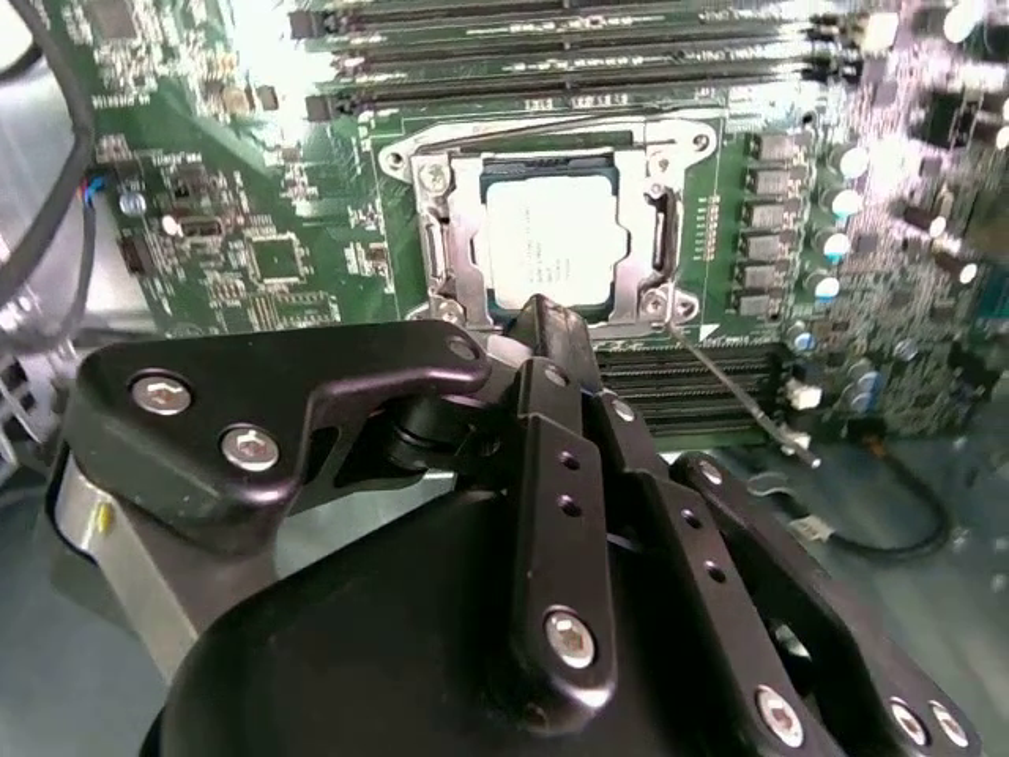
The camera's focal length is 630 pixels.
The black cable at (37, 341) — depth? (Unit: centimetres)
24.0 cm
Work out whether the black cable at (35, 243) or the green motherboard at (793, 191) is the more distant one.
The green motherboard
